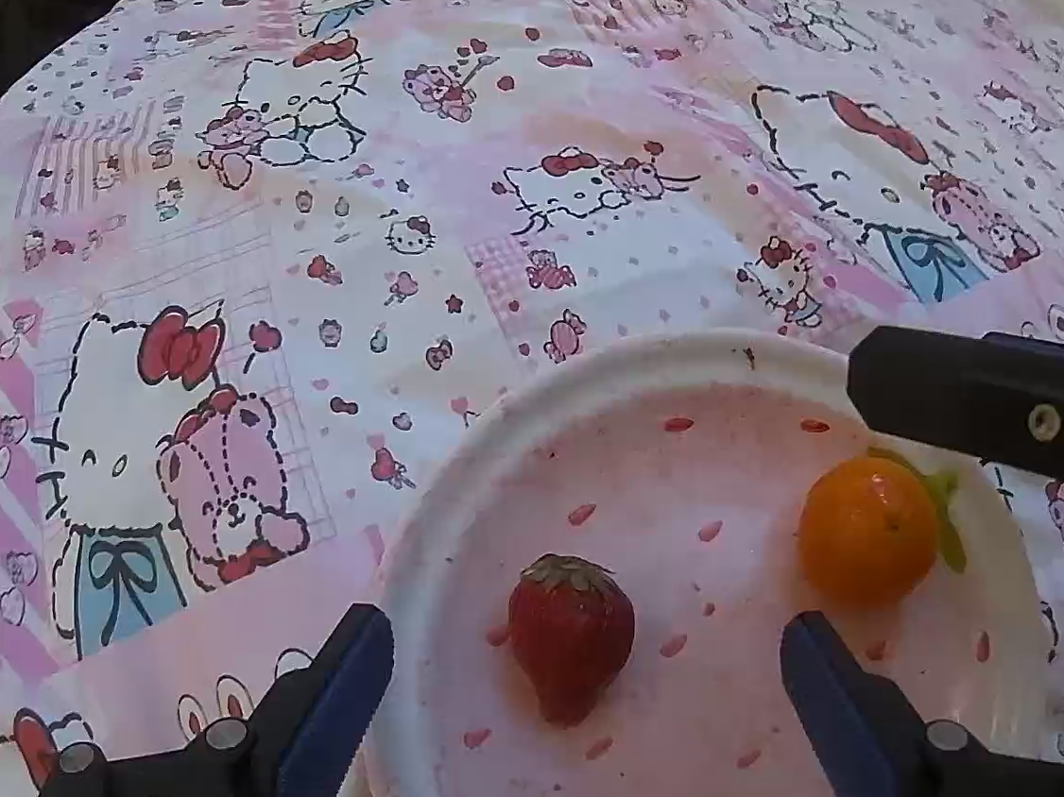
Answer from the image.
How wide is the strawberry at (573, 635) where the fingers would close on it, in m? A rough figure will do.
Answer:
0.03 m
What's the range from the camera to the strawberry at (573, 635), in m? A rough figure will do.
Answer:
0.13 m
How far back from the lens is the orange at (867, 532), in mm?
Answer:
142 mm
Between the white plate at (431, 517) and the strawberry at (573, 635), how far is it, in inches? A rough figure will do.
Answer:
2 in
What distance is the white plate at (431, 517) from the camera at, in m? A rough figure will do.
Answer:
0.15 m
